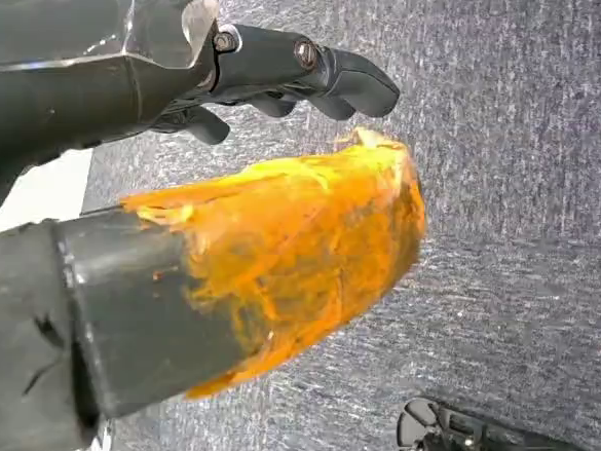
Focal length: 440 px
The spot at (530, 219) sits 50.6 cm from the camera.
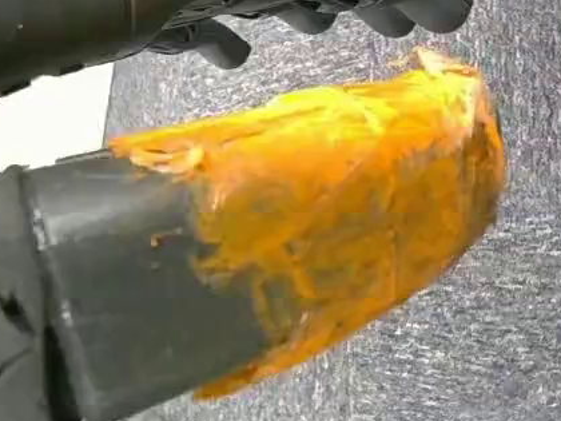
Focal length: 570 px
The spot at (553, 333) sits 52.1 cm from the camera.
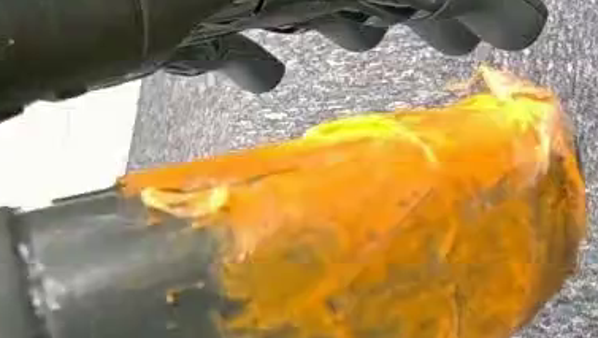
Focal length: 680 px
The spot at (532, 64) sits 62.4 cm from the camera.
